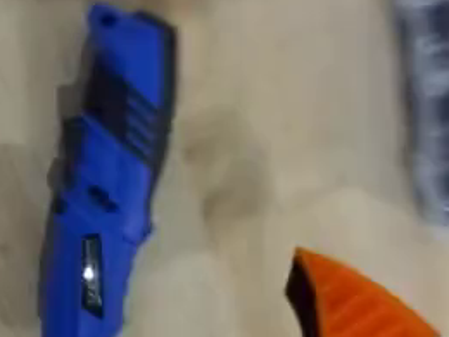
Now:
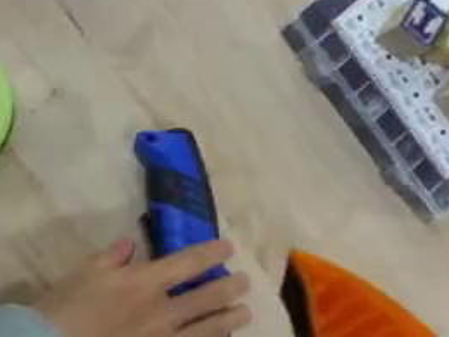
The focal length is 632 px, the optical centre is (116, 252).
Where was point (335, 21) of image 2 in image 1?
out of view
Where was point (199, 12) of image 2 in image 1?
out of view
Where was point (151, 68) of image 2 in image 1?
out of view
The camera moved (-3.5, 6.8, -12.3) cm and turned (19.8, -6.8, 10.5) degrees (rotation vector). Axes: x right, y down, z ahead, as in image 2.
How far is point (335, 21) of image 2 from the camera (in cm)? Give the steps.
In image 1: out of view, so can't triangulate
Depth: about 41.8 cm
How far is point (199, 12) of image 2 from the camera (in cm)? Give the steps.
In image 1: out of view, so can't triangulate
Depth: about 44.5 cm
